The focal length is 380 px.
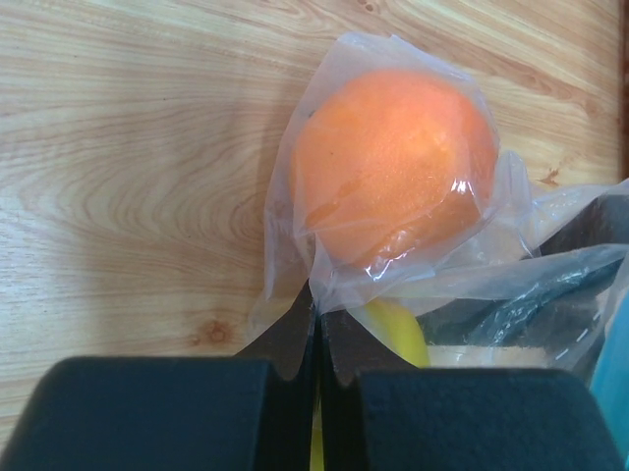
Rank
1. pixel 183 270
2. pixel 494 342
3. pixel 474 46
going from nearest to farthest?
1. pixel 183 270
2. pixel 494 342
3. pixel 474 46

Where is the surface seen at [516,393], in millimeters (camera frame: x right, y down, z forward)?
(16, 13, 32)

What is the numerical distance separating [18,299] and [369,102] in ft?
0.453

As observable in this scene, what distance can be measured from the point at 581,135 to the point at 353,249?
26.1 centimetres

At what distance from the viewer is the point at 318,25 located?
16.9 centimetres

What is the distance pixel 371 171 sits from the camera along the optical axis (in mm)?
142

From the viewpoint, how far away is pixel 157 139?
140 mm

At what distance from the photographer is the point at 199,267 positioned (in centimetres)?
15.3

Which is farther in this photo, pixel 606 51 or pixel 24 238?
pixel 606 51

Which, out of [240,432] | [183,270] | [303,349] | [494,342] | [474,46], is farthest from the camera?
[474,46]

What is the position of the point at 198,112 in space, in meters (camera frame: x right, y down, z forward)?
(-0.047, -0.048, 0.146)

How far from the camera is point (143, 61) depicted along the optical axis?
0.135 meters

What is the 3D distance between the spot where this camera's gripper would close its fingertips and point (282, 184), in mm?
50

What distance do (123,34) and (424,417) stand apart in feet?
0.498

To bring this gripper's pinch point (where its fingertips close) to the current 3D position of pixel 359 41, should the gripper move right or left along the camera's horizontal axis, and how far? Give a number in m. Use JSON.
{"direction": "right", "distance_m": 0.019}

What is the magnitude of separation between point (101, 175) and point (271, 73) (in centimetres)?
7.8

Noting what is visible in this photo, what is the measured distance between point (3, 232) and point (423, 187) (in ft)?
0.469

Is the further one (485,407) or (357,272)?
(357,272)

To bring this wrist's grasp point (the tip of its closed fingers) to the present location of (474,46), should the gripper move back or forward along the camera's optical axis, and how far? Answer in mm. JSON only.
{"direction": "forward", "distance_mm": 73}

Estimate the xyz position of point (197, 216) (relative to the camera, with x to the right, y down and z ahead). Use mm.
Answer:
(-49, -9, 151)

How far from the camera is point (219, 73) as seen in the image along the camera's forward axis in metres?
0.149

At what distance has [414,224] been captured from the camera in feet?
0.487

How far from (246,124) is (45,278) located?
3.59 inches

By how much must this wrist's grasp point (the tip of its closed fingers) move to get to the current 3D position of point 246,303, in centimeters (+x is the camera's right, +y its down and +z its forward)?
(-3.1, 0.8, 1.7)

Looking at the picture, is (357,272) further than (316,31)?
No

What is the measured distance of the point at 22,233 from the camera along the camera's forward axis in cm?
12.2

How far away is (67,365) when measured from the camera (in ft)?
0.109
